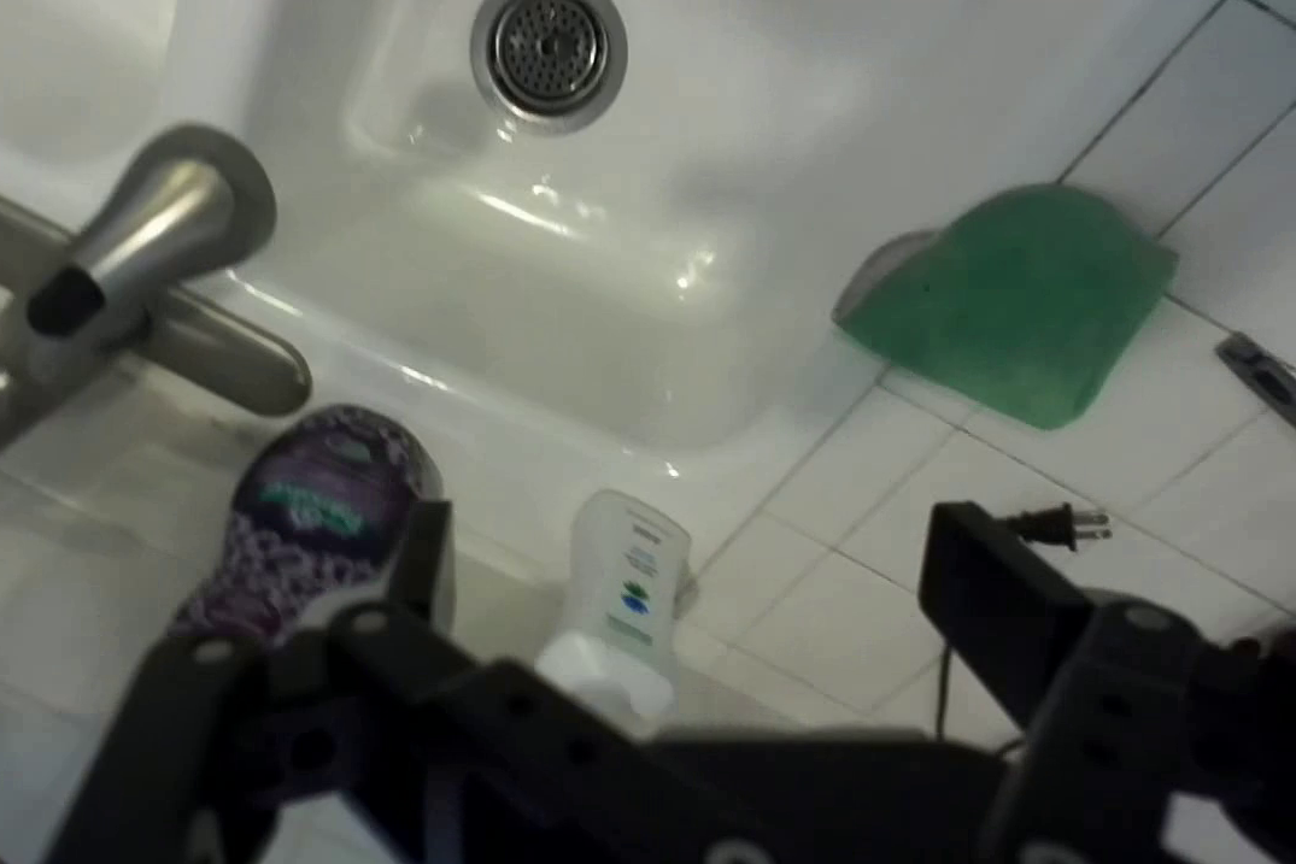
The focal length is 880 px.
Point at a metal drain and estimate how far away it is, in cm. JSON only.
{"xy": [549, 43], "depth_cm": 62.7}
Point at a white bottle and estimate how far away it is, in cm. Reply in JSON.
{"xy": [607, 658], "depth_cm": 46.0}
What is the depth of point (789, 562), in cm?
57.3
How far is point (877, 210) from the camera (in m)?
0.506
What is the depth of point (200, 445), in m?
0.601
